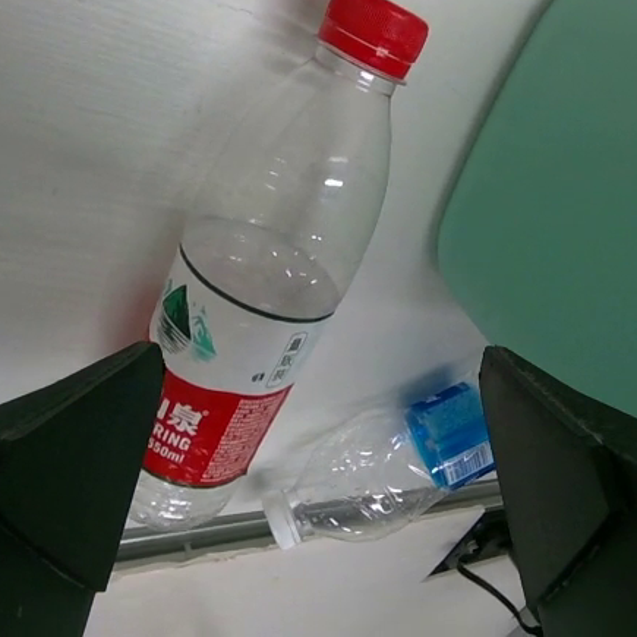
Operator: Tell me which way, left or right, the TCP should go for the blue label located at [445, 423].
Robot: right
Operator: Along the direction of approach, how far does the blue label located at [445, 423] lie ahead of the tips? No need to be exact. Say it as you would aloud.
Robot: seventy-seven millimetres
